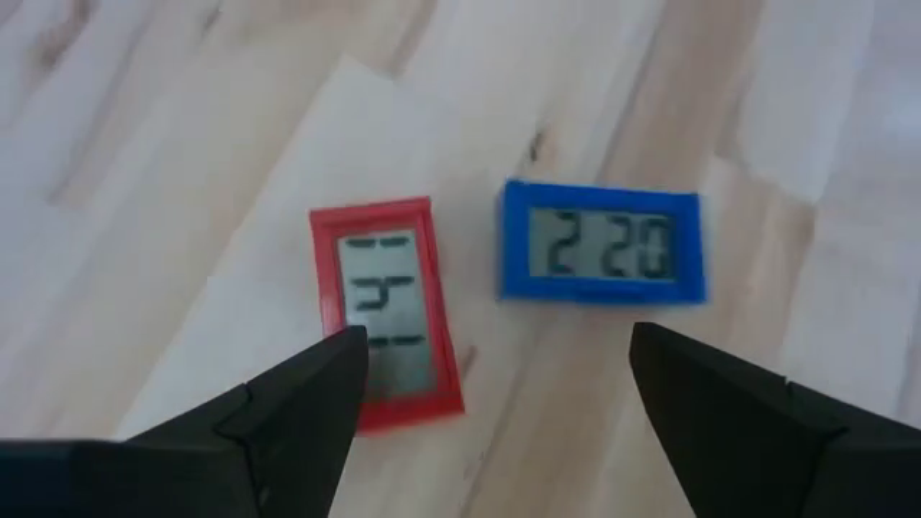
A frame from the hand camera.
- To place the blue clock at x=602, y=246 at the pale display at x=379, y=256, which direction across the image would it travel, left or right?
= left
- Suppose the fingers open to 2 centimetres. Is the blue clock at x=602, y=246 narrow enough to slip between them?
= No.
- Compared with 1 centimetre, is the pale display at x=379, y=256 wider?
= Yes.
